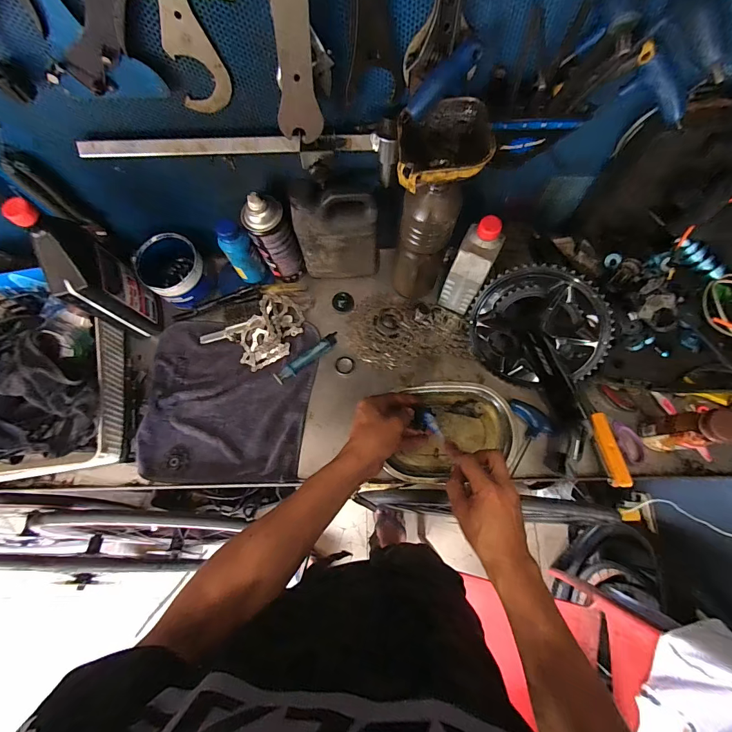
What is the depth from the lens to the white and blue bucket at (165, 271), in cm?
65.3
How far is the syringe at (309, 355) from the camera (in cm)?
63.6
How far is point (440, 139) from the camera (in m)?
0.369
